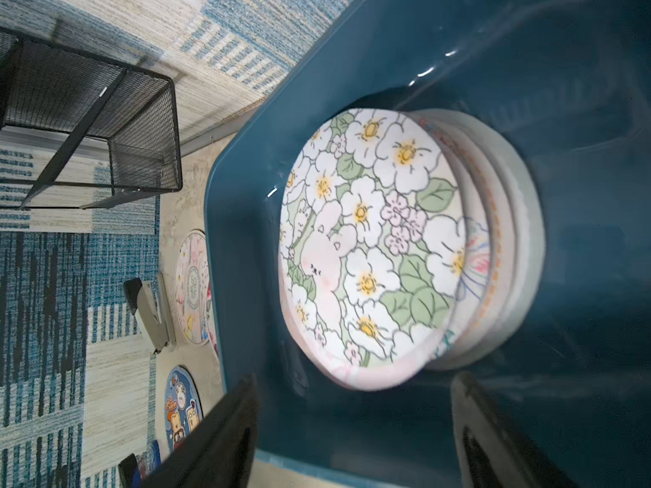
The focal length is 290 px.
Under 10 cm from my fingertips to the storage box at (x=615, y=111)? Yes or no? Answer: No
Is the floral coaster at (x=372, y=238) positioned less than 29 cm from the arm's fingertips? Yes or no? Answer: Yes
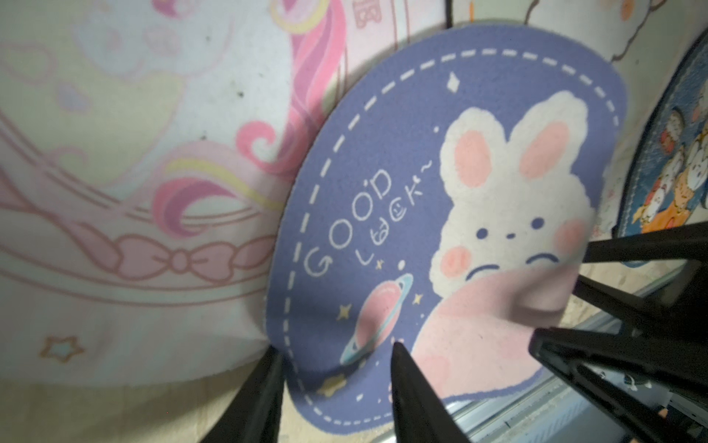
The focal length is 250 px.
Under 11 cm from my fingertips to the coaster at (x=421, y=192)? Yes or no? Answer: Yes
